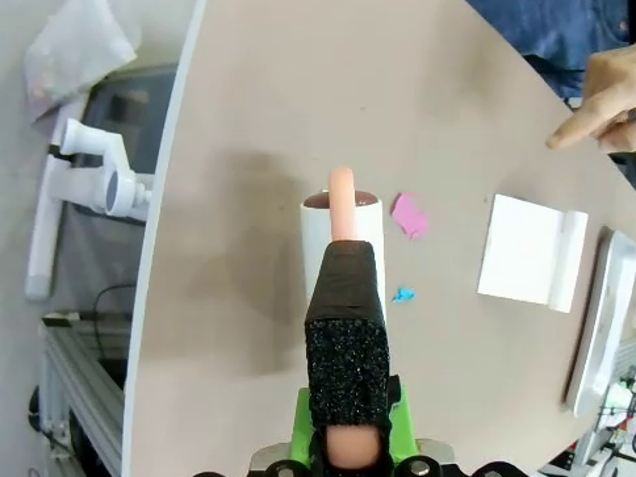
- measured depth of the surface at (214, 38): 24.4cm
- measured distance the surface at (614, 401) to the surface at (174, 32): 218.3cm
- 3D dist the surface at (595, 285) to the surface at (214, 38): 76.6cm
- the surface at (511, 199) to the surface at (318, 318) dist: 40.9cm
- depth of the surface at (511, 199): 45.9cm
- distance camera to the surface at (614, 401): 175.7cm
